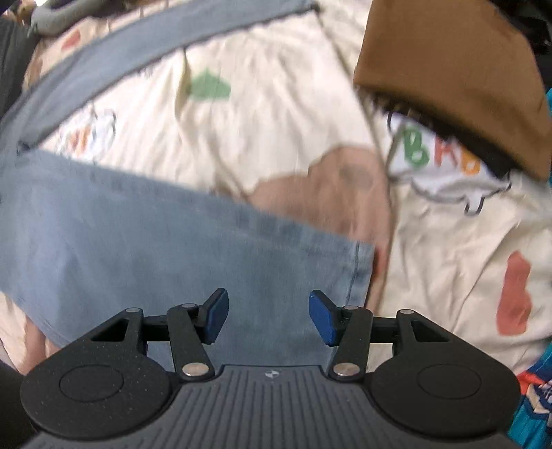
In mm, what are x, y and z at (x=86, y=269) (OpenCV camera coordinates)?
(-236, 44, 247)

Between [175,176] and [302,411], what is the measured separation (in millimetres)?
262

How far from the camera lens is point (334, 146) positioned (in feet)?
0.781

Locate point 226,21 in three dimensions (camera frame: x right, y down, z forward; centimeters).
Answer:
(-10.0, -40.6, 35.3)

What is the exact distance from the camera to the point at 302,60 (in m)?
0.287

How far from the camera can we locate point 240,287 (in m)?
0.218

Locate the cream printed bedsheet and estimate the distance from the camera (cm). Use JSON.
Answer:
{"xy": [276, 114], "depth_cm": 26.2}

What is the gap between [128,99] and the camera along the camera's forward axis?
325 millimetres

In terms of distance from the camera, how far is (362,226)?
0.215 metres

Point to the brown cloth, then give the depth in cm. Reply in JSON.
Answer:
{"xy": [448, 69], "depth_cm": 19.4}

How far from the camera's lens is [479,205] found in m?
0.202

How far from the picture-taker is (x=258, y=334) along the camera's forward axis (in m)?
0.207

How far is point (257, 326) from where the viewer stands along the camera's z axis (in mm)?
208

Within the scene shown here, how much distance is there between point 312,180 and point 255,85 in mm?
160

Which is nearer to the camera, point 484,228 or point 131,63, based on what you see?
point 484,228

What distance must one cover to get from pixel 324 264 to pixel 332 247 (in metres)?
0.016

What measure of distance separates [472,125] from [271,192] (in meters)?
0.237

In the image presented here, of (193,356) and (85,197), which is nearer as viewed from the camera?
(193,356)

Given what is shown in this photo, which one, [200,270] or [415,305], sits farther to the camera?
[200,270]
